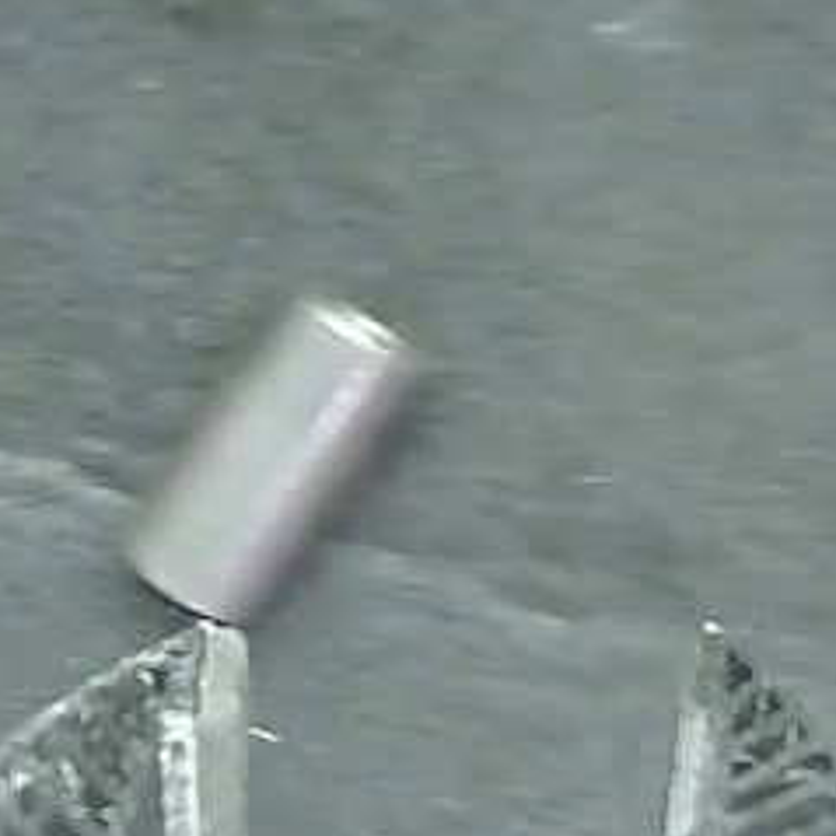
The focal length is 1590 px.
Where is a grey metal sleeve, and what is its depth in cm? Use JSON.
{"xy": [292, 428], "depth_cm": 19.5}
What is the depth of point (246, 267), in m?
0.196
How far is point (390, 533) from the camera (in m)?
0.195
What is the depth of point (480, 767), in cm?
19.6
